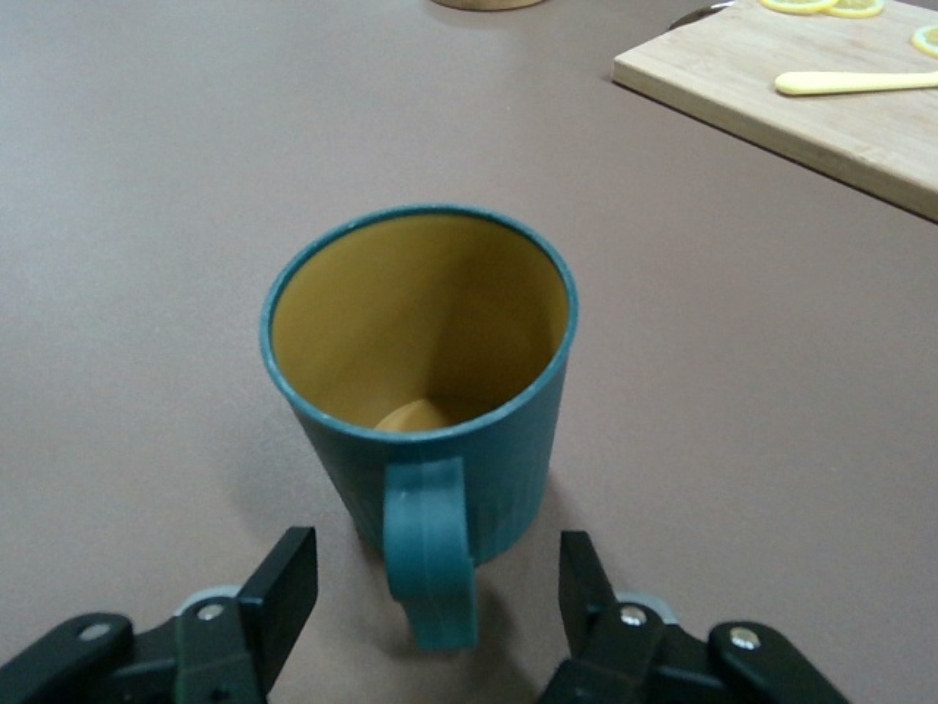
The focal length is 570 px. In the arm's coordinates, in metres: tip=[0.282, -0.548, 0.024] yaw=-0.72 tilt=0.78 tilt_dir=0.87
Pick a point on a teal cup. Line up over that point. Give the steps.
Teal cup: pixel (418, 329)
Going straight down, the gripper lands at: (437, 573)
Offset right in the image ~ -0.009 m
Offset up in the image ~ 0.084 m
Image right, in the arm's axes = (cos(yaw), sin(yaw)) = (cos(-0.72), sin(-0.72)) = (0.752, -0.659)
Image up, in the arm's axes = (-sin(yaw), cos(yaw)) = (0.659, 0.752)
Move = offset right * image right + offset up * image up = -0.009 * (0.752, -0.659) + 0.084 * (0.659, 0.752) = (0.049, 0.069) m
Goal = tip + move = (0.282, -0.548) + (0.049, 0.069) = (0.331, -0.479) m
Length of the move = sqrt(0.049**2 + 0.069**2) = 0.085 m
Lined up before moving (within 0.02 m)? 0.085 >= 0.02, so no
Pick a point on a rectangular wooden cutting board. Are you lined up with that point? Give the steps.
Rectangular wooden cutting board: pixel (714, 66)
Going straight down, the gripper lands at: (437, 573)
Offset right in the image ~ 0.184 m
Offset up in the image ~ 0.351 m
Image right, in the arm's axes = (cos(yaw), sin(yaw)) = (cos(-0.72), sin(-0.72)) = (0.752, -0.659)
Image up, in the arm's axes = (-sin(yaw), cos(yaw)) = (0.659, 0.752)
Move = offset right * image right + offset up * image up = 0.184 * (0.752, -0.659) + 0.351 * (0.659, 0.752) = (0.370, 0.143) m
Goal = tip + move = (0.282, -0.548) + (0.370, 0.143) = (0.652, -0.405) m
Length of the move = sqrt(0.370**2 + 0.143**2) = 0.397 m
Lined up (within 0.02 m)? 0.397 >= 0.02, so no
